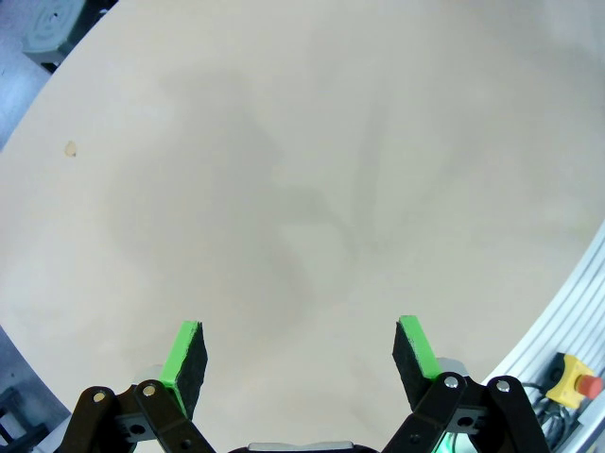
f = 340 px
how far away is the surface at (240, 176) from the camera in this shot
approximately 0.303 m
How much is the distance from the surface at (571, 142) to the surface at (217, 406)?
approximately 0.489 m
Check whether the distance from the camera to the surface at (536, 125) exceeds 0.2 m. (yes/no)
yes
Does the surface at (362, 38) fall at a range of less than 0.1 m from the camera? (yes/no)
no
I need the actual distance from the surface at (362, 38) to the surface at (240, 176), not the on-screen one.
approximately 0.180 m
